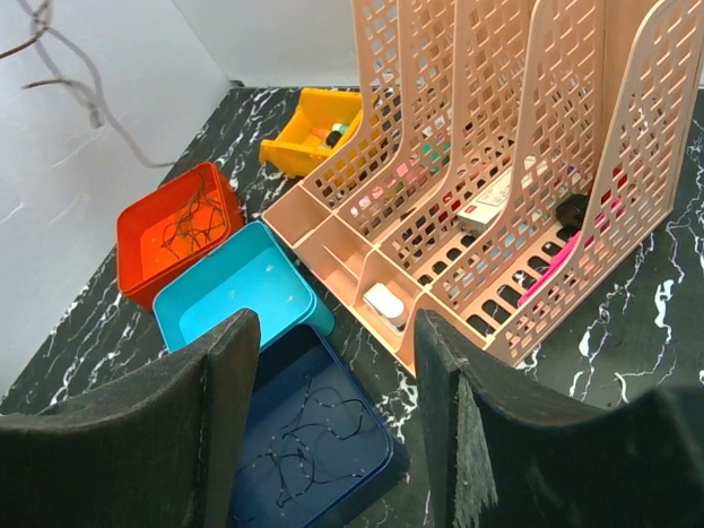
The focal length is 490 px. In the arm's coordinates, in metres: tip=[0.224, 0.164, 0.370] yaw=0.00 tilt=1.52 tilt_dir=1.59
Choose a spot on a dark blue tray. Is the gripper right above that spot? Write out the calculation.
Dark blue tray: pixel (327, 443)
Spot straight below the gripper: (505, 512)
Gap right in the picture: about -0.168 m
Gap up in the picture: about 0.078 m
Picture right, in the arm's axes = (cos(yaw), sin(yaw)) = (cos(0.00), sin(0.00)) = (1.000, 0.000)
Picture up, in the arm's axes = (-sin(yaw), cos(yaw)) = (0.000, 1.000)
Move = gap right * picture right + gap up * picture up = -0.168 * (1.000, 0.000) + 0.078 * (0.000, 1.000) = (-0.168, 0.078) m
Target = tip + move = (0.224, 0.164) + (-0.168, 0.078) = (0.056, 0.242) m
Length of the move = sqrt((-0.168)^2 + 0.078^2) = 0.185 m
Lined up (within 0.02 m)? 0.185 >= 0.02, so no
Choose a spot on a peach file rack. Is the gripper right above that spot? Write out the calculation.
Peach file rack: pixel (529, 81)
Spot straight below the gripper: (505, 512)
Gap right in the picture: about 0.102 m
Gap up in the picture: about 0.270 m
Picture right, in the arm's axes = (cos(yaw), sin(yaw)) = (cos(0.00), sin(0.00)) = (1.000, 0.000)
Picture up, in the arm's axes = (-sin(yaw), cos(yaw)) = (0.000, 1.000)
Move = gap right * picture right + gap up * picture up = 0.102 * (1.000, 0.000) + 0.270 * (0.000, 1.000) = (0.102, 0.270) m
Target = tip + move = (0.224, 0.164) + (0.102, 0.270) = (0.326, 0.434) m
Length of the move = sqrt(0.102^2 + 0.270^2) = 0.289 m
Lined up (within 0.02 m)? 0.289 >= 0.02, so no
